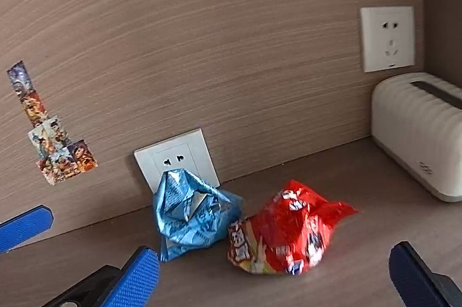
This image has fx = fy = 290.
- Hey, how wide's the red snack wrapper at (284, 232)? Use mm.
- 71 millimetres
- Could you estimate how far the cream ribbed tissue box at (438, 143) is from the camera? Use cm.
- 25.0 centimetres
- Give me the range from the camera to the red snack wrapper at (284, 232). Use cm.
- 22.4 centimetres
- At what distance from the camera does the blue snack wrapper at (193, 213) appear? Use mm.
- 252 millimetres
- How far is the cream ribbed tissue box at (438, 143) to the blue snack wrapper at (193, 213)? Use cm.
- 24.5 centimetres
